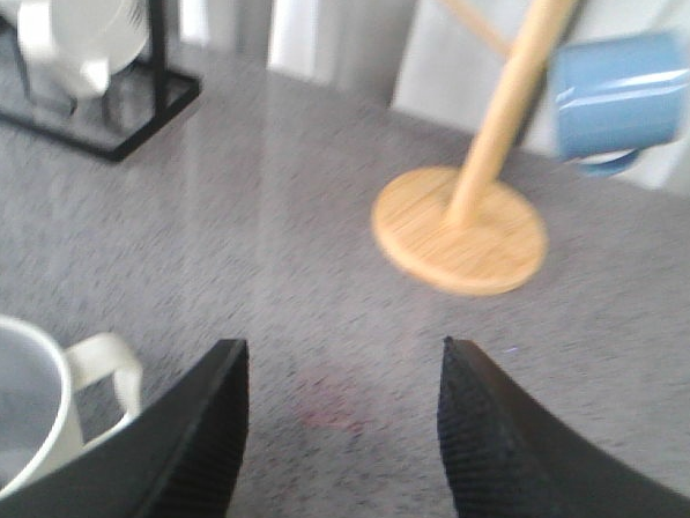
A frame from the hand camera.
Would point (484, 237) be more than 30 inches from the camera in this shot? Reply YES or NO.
NO.
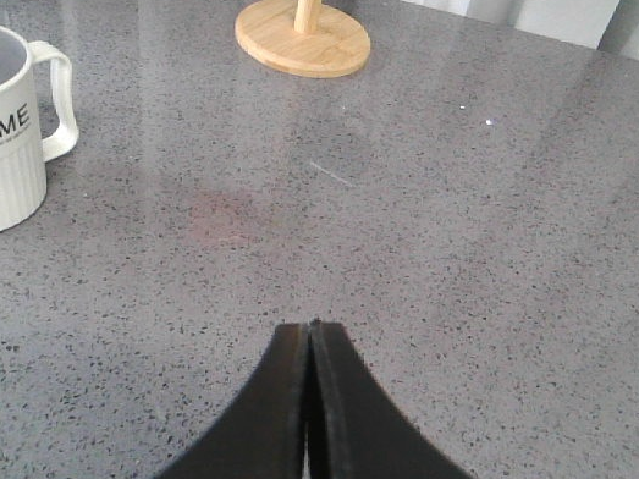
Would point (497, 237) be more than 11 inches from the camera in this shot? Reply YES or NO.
YES.
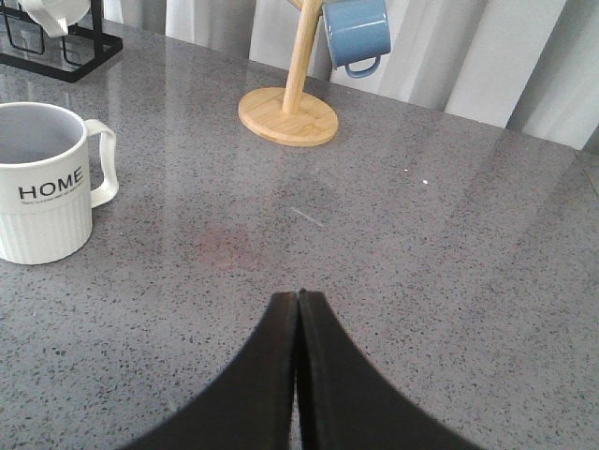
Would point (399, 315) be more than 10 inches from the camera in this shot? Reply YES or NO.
YES.
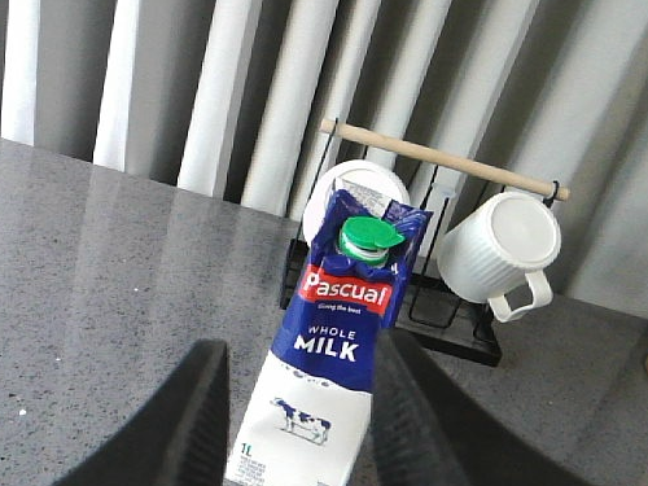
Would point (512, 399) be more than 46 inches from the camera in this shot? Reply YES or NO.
NO.
